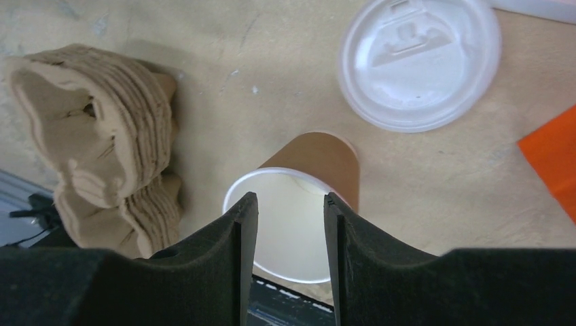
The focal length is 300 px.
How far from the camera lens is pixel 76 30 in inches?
10.61

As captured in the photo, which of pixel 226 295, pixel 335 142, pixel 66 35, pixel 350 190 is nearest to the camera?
pixel 226 295

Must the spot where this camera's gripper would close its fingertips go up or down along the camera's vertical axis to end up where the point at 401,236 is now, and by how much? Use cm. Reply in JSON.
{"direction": "down", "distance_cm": 4.8}

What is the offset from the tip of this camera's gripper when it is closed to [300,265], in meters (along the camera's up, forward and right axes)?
(-0.051, 0.049, 0.006)

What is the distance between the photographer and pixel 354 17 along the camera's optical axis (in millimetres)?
191

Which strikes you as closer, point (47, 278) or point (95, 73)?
point (47, 278)

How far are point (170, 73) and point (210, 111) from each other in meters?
0.048

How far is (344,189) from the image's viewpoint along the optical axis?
0.169m

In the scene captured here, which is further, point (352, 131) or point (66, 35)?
point (66, 35)

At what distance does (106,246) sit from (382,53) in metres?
0.327

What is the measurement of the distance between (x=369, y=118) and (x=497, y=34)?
0.293 ft

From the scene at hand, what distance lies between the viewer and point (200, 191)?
12.70 inches

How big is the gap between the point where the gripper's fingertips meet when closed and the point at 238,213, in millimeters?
43

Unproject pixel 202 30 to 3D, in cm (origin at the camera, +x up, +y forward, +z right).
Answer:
(10.9, 23.1, -7.2)

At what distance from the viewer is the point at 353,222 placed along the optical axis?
0.334ft

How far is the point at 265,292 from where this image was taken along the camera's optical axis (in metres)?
0.370

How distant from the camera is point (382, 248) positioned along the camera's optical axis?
0.259 ft

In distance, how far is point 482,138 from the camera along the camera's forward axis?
0.674 feet

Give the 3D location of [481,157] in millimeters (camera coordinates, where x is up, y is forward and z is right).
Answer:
(7, 212, 136)

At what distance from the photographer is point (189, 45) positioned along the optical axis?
0.241 metres

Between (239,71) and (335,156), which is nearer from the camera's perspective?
(335,156)

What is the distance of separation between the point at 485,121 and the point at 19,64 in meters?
0.312

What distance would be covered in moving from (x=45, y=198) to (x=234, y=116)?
1.176 ft

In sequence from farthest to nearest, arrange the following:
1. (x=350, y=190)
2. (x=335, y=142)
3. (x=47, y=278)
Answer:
(x=335, y=142) → (x=350, y=190) → (x=47, y=278)

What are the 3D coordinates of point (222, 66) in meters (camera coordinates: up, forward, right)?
(0.083, 0.242, -0.058)

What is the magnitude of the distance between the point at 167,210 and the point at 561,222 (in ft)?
1.058

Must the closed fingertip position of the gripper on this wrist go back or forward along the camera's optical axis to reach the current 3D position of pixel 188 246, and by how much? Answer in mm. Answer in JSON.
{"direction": "back", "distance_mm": 68}
